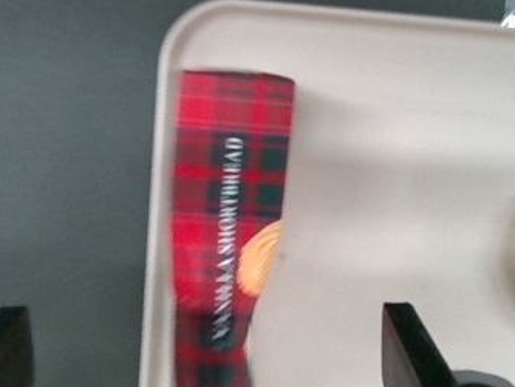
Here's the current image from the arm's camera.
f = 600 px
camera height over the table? around 12.3 inches
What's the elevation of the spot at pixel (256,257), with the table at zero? around 4.1 inches
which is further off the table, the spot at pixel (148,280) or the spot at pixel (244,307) the spot at pixel (244,307)
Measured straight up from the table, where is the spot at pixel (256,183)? around 4.1 inches
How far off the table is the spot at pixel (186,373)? around 4.1 inches
